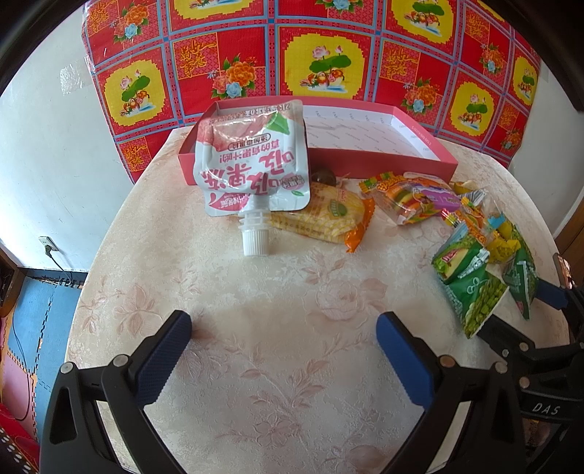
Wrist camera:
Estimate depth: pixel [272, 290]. 12.3 cm.
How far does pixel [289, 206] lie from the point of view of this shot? The camera is 12.9 cm from pixel [289, 206].
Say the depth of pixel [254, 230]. Somewhere near 12.5 cm.
